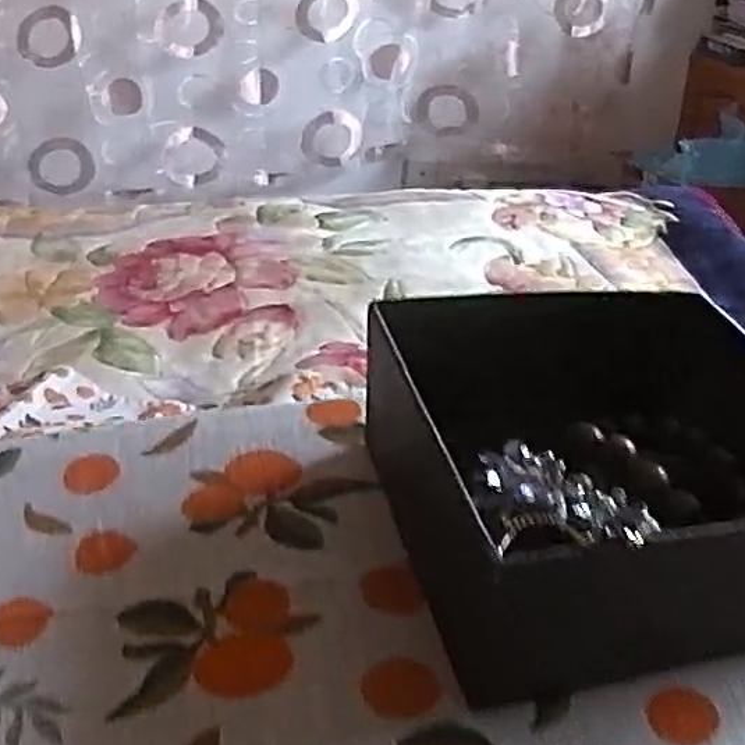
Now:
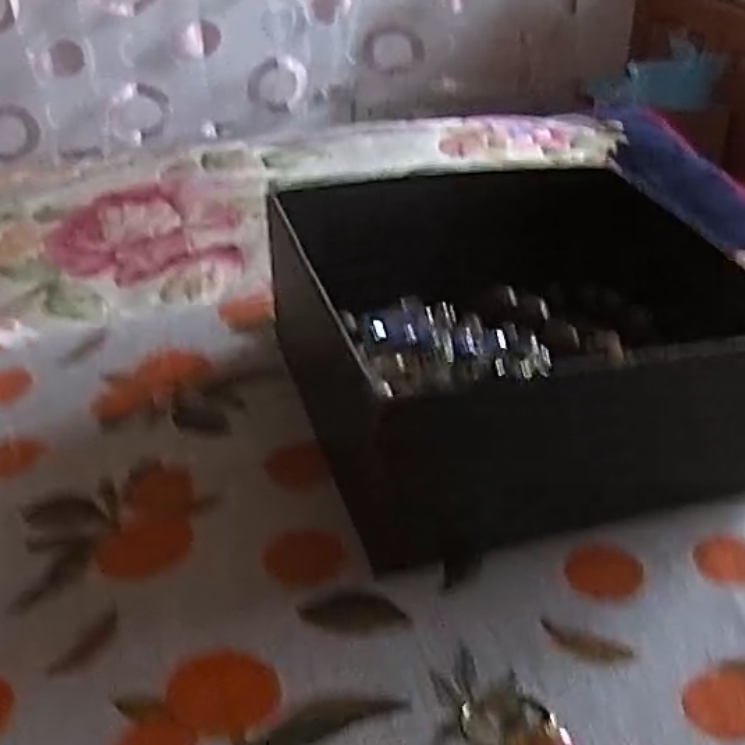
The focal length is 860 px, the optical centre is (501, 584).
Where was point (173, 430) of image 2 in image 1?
[266, 541]
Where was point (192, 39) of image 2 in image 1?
[250, 87]
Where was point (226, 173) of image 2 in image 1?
[281, 229]
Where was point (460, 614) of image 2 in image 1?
out of view
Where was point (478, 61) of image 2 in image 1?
[531, 128]
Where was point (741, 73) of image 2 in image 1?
out of view
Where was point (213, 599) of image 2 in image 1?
[314, 724]
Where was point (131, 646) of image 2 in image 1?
out of view
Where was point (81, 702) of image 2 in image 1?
out of view
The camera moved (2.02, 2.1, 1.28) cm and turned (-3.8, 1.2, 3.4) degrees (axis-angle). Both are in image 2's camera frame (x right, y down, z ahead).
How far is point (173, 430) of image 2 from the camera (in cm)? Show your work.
In image 1: (266, 541)
Lens distortion: too large to triangulate
Depth ≈ 24.7 cm
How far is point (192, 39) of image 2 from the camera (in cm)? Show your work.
In image 1: (250, 87)
Lens distortion: too large to triangulate
Depth ≈ 156.4 cm
